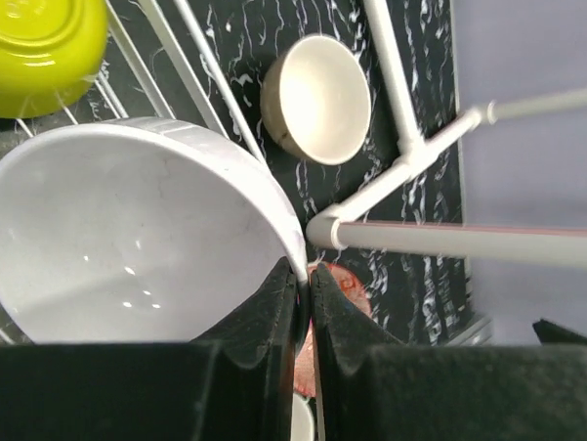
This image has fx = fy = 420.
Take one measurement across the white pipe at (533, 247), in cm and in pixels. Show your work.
Real span ~ 2.3 cm
Edges: (533, 263), (535, 229)
Span in pixels = sqrt((535 - 533)**2 + (263 - 229)**2) = 34 px
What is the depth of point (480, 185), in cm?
70.6
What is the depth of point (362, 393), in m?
0.037
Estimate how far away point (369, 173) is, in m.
0.530
